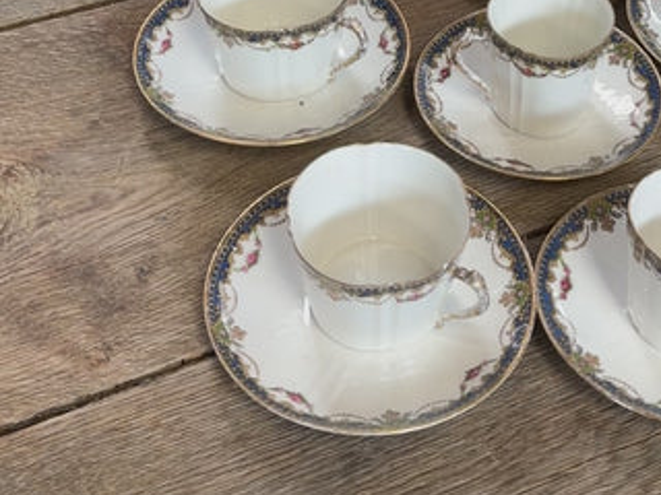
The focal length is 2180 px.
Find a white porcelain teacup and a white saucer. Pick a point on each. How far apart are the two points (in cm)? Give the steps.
White porcelain teacup: at (383, 244), depth ≈ 96.2 cm
White saucer: at (358, 376), depth ≈ 92.1 cm
Offset across the image ≈ 5.2 cm
Depth offset = 96.2 − 92.1 = 4.1 cm
Distance = √(offset across the image² + depth offset²) = √(5.2² + 4.1²) = 6.6 cm
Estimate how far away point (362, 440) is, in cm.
91.1
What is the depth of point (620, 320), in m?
0.941
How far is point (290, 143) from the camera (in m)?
1.009
